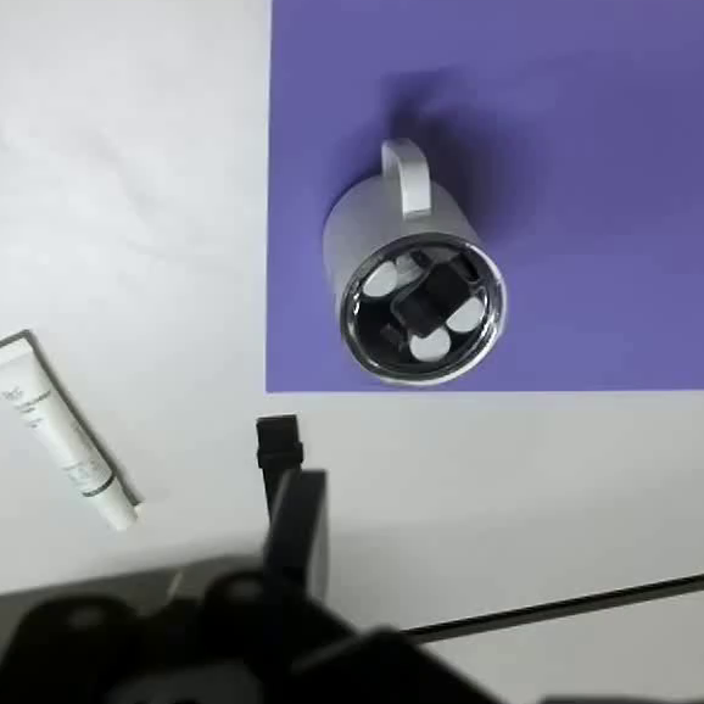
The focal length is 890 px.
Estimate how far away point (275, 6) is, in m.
0.450
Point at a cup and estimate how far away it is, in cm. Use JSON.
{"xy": [418, 286], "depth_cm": 44.2}
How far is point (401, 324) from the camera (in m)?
0.454
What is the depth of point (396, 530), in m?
0.653
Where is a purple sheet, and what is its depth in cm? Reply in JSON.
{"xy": [608, 91], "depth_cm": 50.3}
